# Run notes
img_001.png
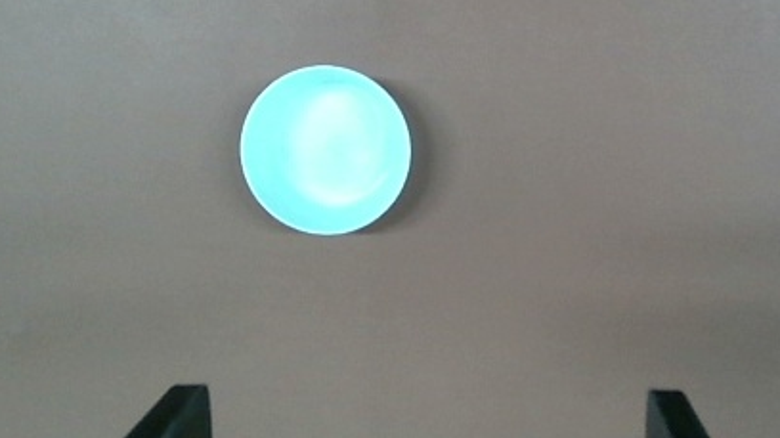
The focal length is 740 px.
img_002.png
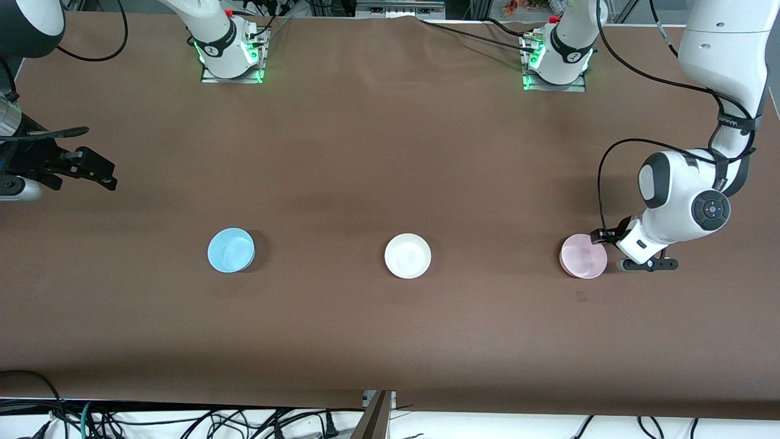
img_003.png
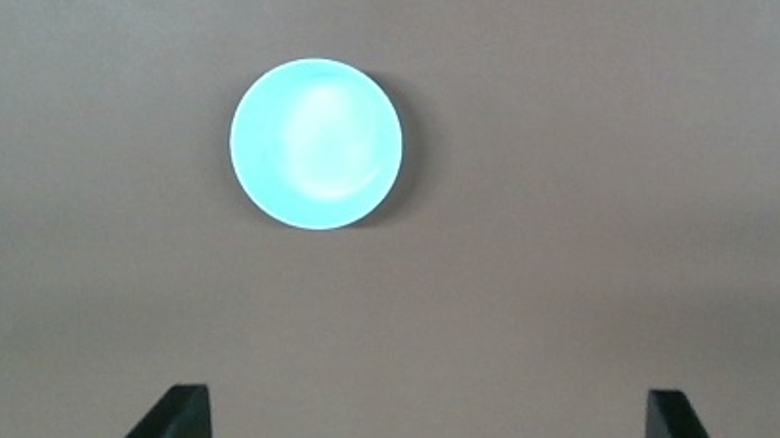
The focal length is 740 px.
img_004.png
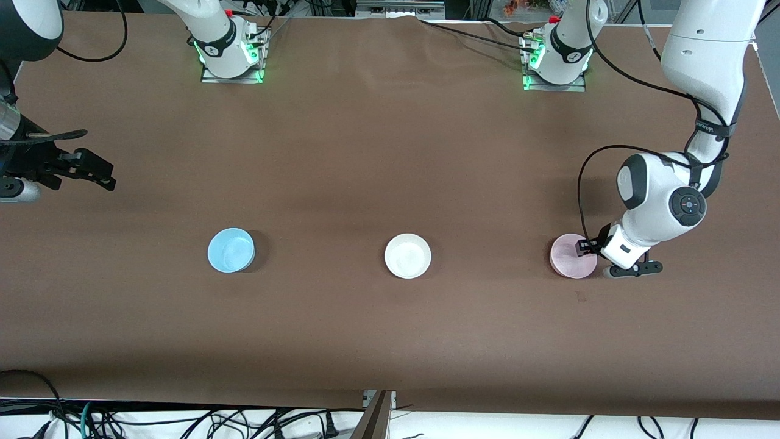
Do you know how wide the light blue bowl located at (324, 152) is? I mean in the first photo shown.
0.123 m

